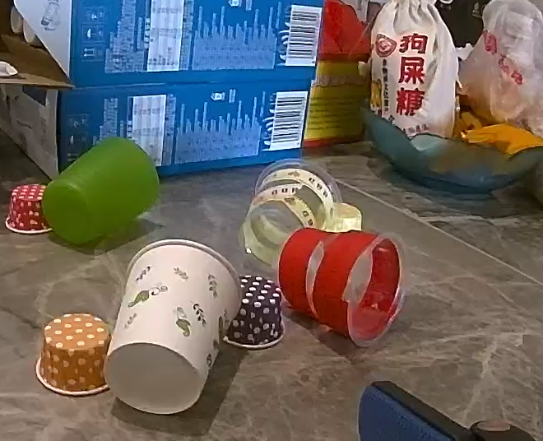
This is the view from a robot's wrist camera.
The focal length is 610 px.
Distance (the purple baking cup seen at x=259, y=311, the spot at pixel x=414, y=67) - 41.1 cm
the spot at pixel x=35, y=82 distance from lens - 52.7 cm
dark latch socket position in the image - Not visible
orange baking cup (x, y) - x=76, y=355
